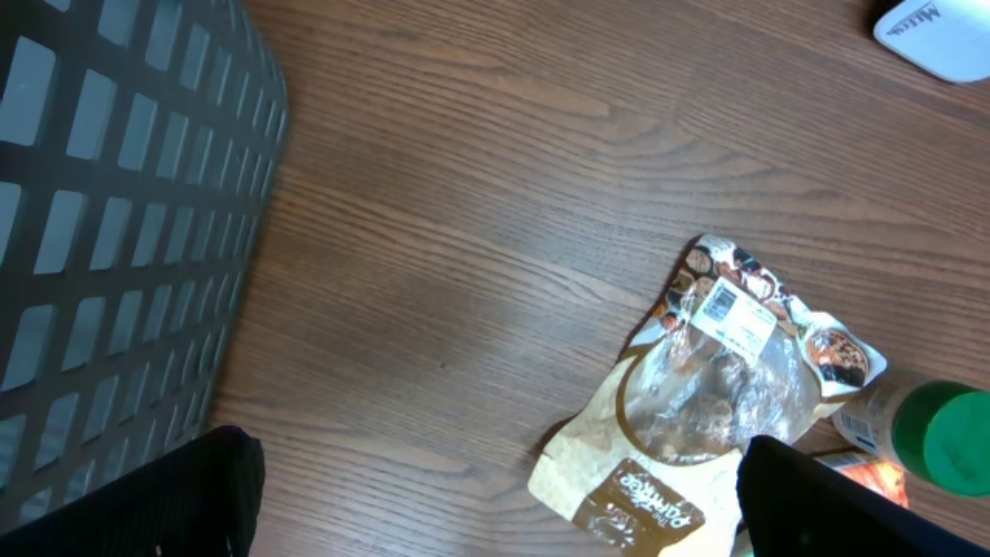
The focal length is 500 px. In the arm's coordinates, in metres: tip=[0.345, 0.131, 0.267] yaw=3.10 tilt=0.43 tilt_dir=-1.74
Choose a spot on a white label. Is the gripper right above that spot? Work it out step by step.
White label: at (733, 319)
Spot straight below the gripper: (474, 314)
Error right in the image: about 0.178 m
Error up in the image: about 0.000 m
Image right, in the arm's axes = (cos(yaw), sin(yaw)) = (cos(3.10), sin(3.10)) = (-0.999, 0.042)
Image up, in the arm's axes = (-sin(yaw), cos(yaw)) = (-0.042, -0.999)
Move = error right * image right + error up * image up = 0.178 * (-0.999, 0.042) + 0.000 * (-0.042, -0.999) = (-0.178, 0.007) m
Target = tip + move = (0.345, 0.131) + (-0.178, 0.007) = (0.167, 0.138) m
Distance to move = sqrt((-0.178)^2 + 0.007^2) = 0.178 m
Lined up (within 0.02 m)? 0.178 >= 0.02, so no
